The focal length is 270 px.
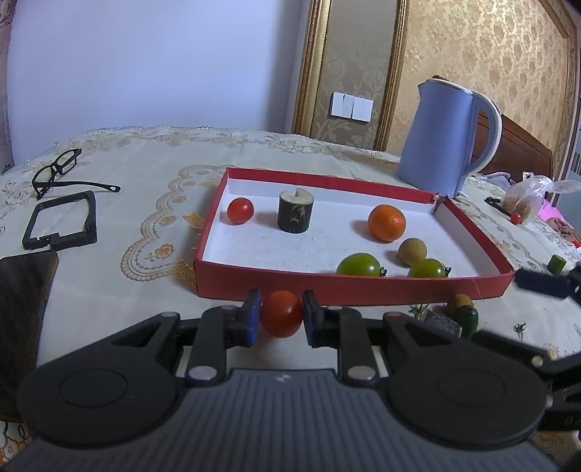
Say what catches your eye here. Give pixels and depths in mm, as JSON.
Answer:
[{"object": "small brown fruit", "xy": [411, 251], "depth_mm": 245}, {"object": "tablecloth", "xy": [145, 174], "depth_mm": 365}, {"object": "dark cylinder", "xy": [295, 211], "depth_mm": 262}, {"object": "red box", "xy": [349, 287], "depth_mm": 182}, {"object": "blue kettle", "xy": [445, 134], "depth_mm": 426}, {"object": "red tomato", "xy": [280, 317], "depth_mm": 131}]

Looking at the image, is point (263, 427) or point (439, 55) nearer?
point (263, 427)

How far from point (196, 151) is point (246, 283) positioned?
1.248 ft

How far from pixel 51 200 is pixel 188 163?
0.763 feet

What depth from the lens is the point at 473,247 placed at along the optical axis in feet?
0.932

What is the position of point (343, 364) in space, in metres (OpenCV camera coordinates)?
(0.017, 0.036, 0.066)

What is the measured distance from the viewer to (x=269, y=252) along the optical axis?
243 millimetres

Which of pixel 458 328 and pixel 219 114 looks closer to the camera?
pixel 458 328

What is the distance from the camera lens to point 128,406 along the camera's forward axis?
0.142 ft

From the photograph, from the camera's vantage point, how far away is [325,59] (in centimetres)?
80.6

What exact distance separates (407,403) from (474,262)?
0.309 meters

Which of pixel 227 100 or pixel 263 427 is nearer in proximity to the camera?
pixel 263 427

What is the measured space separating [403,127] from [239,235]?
1.082 m

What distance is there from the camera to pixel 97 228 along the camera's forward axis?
0.775 feet

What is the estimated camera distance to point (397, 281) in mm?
183

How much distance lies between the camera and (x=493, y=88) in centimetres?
104.3

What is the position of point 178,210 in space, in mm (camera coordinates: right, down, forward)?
(-115, -22, 286)

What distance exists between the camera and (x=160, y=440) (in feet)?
0.121
